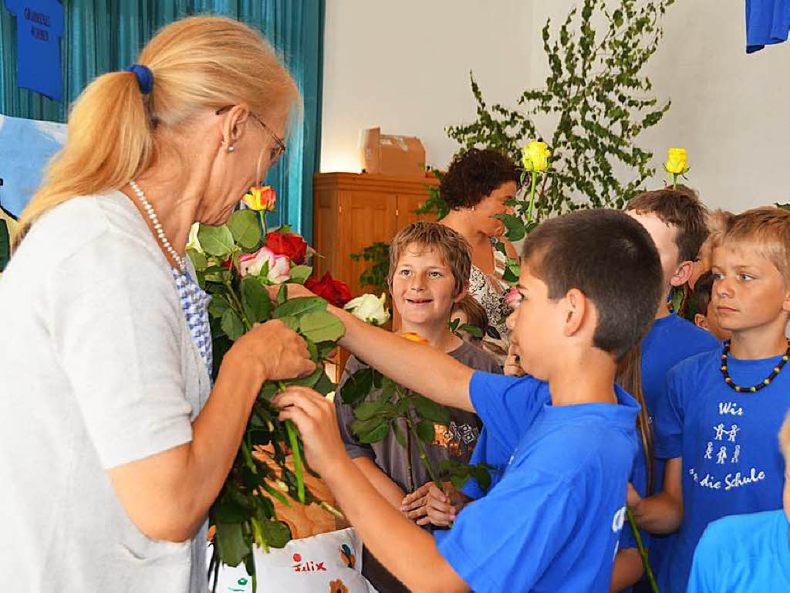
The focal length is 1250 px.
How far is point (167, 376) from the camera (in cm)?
141.6
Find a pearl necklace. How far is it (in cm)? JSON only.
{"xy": [158, 226], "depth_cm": 153.2}
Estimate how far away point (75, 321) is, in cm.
140.2
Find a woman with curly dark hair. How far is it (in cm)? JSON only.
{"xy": [484, 231], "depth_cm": 364.6}
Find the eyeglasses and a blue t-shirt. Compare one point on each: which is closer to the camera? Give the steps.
Eyeglasses: at (277, 140), depth ≈ 163.1 cm
Blue t-shirt: at (655, 370), depth ≈ 229.8 cm
Compare the depths: 163.1 < 229.8
Closer: eyeglasses
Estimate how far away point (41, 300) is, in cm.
141.2
